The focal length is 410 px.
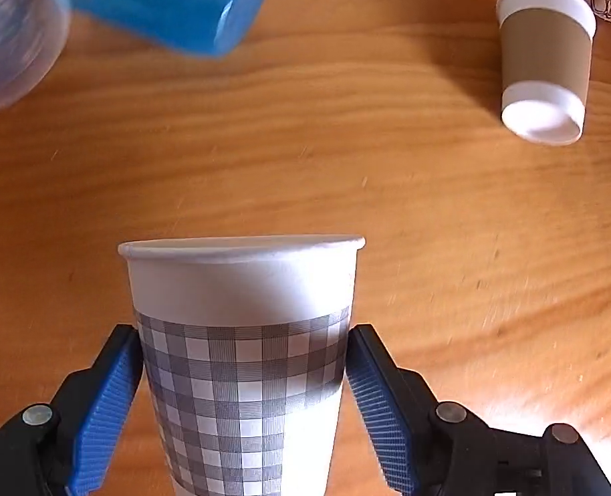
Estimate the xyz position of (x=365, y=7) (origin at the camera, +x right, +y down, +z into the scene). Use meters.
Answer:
(0.043, -0.150, 0.226)

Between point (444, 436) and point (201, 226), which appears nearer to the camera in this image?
point (444, 436)

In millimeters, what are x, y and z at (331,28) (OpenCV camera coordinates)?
(20, -130, 220)

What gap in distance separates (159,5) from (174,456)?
0.189 meters

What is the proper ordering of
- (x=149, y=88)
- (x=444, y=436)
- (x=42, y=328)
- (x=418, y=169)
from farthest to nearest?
(x=418, y=169)
(x=149, y=88)
(x=42, y=328)
(x=444, y=436)

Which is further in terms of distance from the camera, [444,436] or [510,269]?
[510,269]

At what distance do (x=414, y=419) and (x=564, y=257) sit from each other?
215mm

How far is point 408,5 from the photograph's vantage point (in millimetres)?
233

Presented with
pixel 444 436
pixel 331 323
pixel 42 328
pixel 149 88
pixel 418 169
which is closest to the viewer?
pixel 444 436

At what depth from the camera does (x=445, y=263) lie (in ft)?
0.705

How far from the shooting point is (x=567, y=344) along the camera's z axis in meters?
0.226

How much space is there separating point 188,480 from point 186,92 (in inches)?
7.19

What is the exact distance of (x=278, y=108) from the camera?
208 millimetres

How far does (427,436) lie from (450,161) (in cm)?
18.1

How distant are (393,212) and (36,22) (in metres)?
0.225

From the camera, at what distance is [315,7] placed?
22.0cm

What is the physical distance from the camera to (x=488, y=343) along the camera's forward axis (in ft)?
0.705

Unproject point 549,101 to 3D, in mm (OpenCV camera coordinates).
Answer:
(136, -75, 185)

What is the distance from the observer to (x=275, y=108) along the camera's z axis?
20.8cm

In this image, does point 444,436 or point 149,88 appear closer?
point 444,436

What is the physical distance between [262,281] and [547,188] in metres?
0.230

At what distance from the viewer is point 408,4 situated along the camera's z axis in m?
0.233

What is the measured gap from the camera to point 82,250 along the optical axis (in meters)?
0.182
